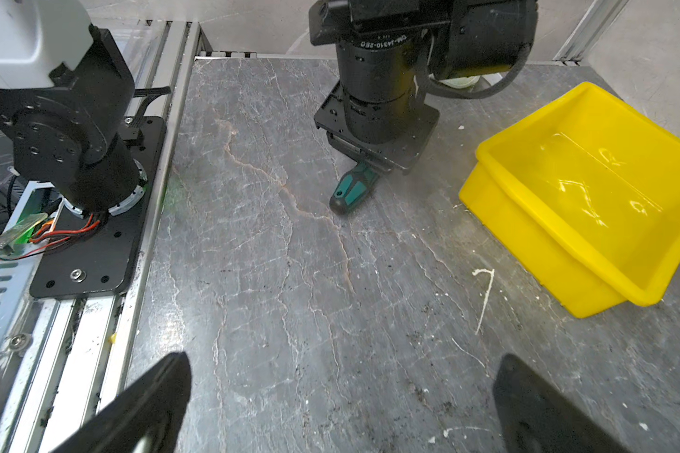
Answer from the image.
Q: Looking at this frame, should the TCP go left to align with the bin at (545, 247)? Answer yes or no.
A: no
Q: Along the line the hand is pointing, how far ahead of the fingertips does the bin lie in cm? A rough figure will do.
A: 17 centimetres
